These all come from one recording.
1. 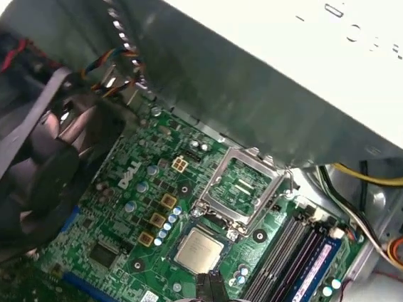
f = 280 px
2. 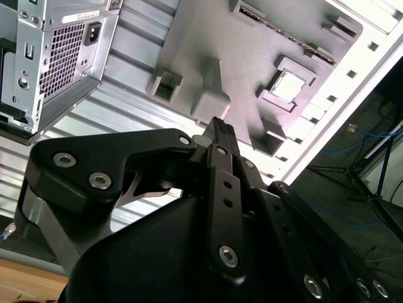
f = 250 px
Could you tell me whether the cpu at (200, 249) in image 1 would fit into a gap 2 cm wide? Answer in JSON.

{"result": false}

